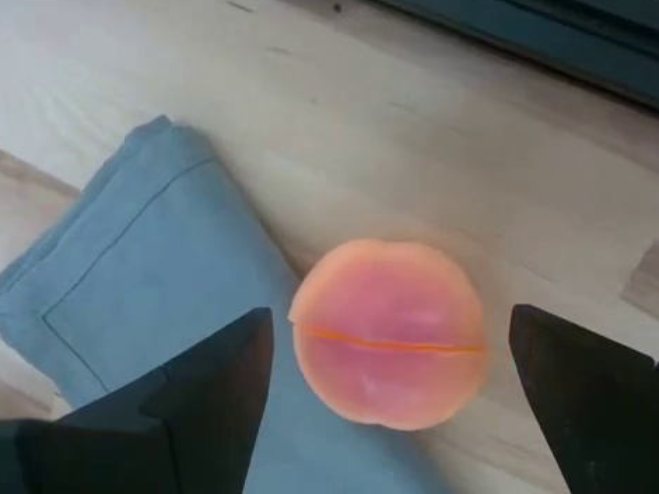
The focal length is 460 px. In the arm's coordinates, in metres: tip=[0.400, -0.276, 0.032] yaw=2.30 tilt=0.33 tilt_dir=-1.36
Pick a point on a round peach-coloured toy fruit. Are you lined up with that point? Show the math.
Round peach-coloured toy fruit: at (386, 307)
Going straight down, the gripper lands at: (393, 320)
Offset right in the picture ≈ -0.002 m
Offset up in the picture ≈ 0.003 m
Picture right, in the arm's axes = (cos(yaw), sin(yaw)) = (cos(2.30), sin(2.30)) = (-0.666, 0.746)
Picture up, in the arm's axes = (-sin(yaw), cos(yaw)) = (-0.746, -0.666)
Move = offset right × picture right + offset up × picture up = -0.002 × (-0.666, 0.746) + 0.003 × (-0.746, -0.666) = (-0.001, -0.003) m
New position = tip + move = (0.400, -0.276) + (-0.001, -0.003) = (0.399, -0.279) m
Distance to move = √((-0.001)² + (-0.003)²) = 0.003 m
Lined up (within 0.02 m)? 0.003 < 0.02, so yes
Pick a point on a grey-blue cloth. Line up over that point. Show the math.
Grey-blue cloth: at (157, 262)
Going straight down, the gripper lands at: (393, 320)
Offset right in the picture ≈ -0.084 m
Offset up in the picture ≈ 0.003 m
Picture right, in the arm's axes = (cos(yaw), sin(yaw)) = (cos(2.30), sin(2.30)) = (-0.666, 0.746)
Picture up, in the arm's axes = (-sin(yaw), cos(yaw)) = (-0.746, -0.666)
Move = offset right × picture right + offset up × picture up = -0.084 × (-0.666, 0.746) + 0.003 × (-0.746, -0.666) = (0.054, -0.065) m
New position = tip + move = (0.400, -0.276) + (0.054, -0.065) = (0.454, -0.341) m
Distance to move = √(0.054² + (-0.065)²) = 0.085 m
Already lined up (within 0.02 m)? 0.085 ≥ 0.02, so no
